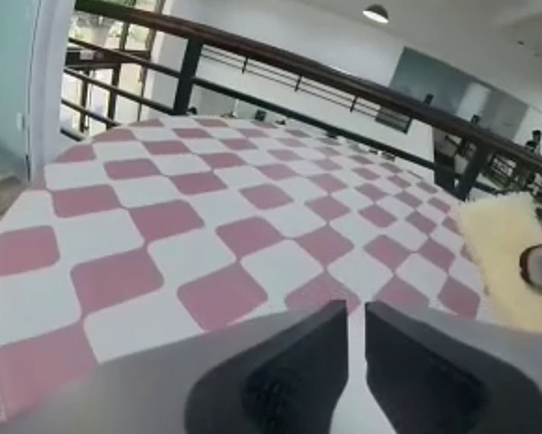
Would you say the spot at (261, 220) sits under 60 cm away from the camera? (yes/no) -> yes
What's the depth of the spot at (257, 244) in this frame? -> 38.8 cm
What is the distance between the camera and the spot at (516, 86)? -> 419.2 cm
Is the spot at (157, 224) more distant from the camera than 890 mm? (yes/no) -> no
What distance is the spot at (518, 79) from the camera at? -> 409.0 cm
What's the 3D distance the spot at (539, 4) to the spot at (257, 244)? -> 593.8 cm
